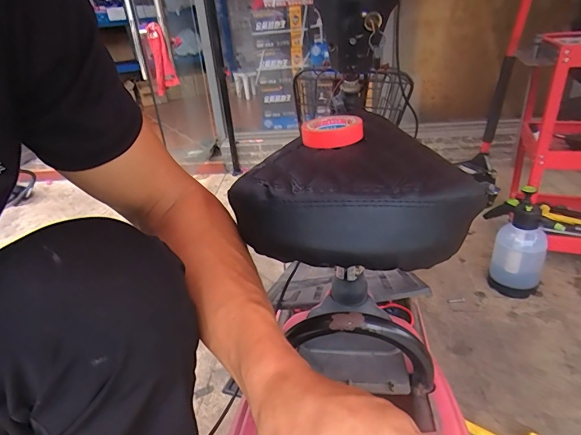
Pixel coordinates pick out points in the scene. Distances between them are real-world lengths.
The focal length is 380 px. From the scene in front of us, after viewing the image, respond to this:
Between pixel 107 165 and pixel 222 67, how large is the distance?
1.753 meters

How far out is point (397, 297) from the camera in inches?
20.48

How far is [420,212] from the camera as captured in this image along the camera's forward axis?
0.872 feet

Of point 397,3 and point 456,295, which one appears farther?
point 456,295

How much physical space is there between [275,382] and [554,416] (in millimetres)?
962

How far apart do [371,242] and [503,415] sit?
87.8 centimetres

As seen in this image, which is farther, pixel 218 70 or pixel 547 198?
pixel 218 70

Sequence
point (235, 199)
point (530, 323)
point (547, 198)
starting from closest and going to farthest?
point (235, 199)
point (530, 323)
point (547, 198)

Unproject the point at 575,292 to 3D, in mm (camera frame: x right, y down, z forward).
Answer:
(901, 239, 1214)

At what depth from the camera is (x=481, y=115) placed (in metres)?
1.925

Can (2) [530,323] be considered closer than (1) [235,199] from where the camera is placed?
No

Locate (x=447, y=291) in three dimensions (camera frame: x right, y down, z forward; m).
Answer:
(0.510, 0.242, 1.248)

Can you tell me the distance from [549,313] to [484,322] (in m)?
0.205

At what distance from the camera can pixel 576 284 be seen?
124.3 cm

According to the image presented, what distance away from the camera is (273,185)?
0.293 metres

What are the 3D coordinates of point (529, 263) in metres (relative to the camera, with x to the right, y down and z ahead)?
(0.734, 0.141, 1.180)

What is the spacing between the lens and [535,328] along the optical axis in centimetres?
110.6

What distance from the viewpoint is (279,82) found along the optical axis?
1.967 m

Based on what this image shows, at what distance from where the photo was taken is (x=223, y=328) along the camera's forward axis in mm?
261

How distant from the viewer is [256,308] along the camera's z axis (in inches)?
10.25

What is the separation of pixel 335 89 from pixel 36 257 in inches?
29.18

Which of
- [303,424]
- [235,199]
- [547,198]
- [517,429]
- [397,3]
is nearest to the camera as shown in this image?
[303,424]

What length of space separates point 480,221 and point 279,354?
1.483 metres
